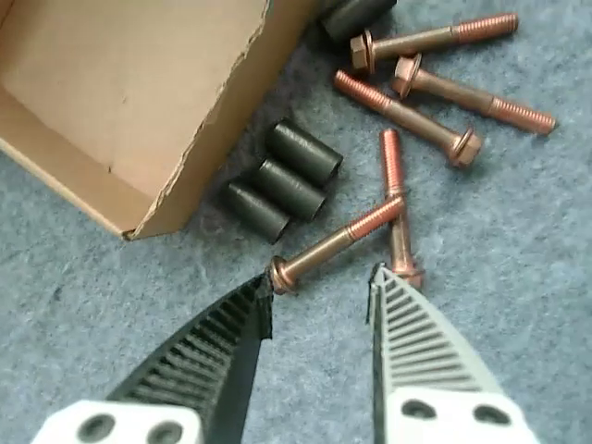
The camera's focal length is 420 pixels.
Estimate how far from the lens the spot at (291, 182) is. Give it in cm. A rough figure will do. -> 20 cm
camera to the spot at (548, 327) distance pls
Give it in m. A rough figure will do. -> 0.19 m
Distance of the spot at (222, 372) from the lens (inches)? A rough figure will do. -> 4 in
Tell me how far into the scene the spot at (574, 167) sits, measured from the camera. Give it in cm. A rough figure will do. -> 19 cm
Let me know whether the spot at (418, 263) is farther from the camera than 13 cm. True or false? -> True
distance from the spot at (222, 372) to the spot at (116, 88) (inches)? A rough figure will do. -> 7 in
